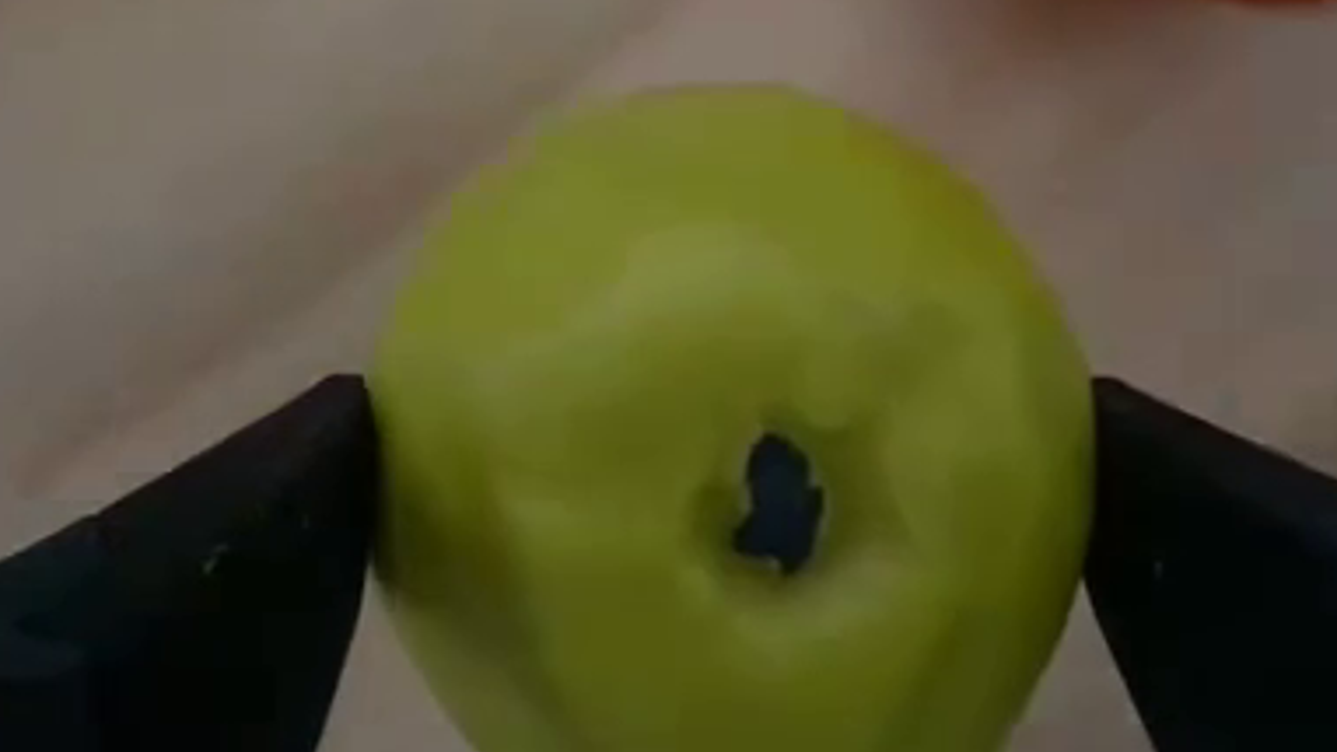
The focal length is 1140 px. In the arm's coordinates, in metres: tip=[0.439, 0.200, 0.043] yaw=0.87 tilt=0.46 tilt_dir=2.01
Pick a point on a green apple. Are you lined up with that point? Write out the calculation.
Green apple: pixel (722, 463)
Spot straight below the gripper: (731, 441)
Error right in the image ≈ -0.007 m
Error up in the image ≈ 0.001 m
Image right, in the arm's axes = (cos(yaw), sin(yaw)) = (cos(0.87), sin(0.87)) = (0.645, 0.764)
Image up, in the arm's axes = (-sin(yaw), cos(yaw)) = (-0.764, 0.645)
Move = error right × image right + error up × image up = -0.007 × (0.645, 0.764) + 0.001 × (-0.764, 0.645) = (-0.005, -0.005) m
Goal = tip + move = (0.439, 0.200) + (-0.005, -0.005) = (0.434, 0.195) m
Length of the move = √((-0.005)² + (-0.005)²) = 0.007 m
Lined up (within 0.02 m)? 0.007 < 0.02, so yes
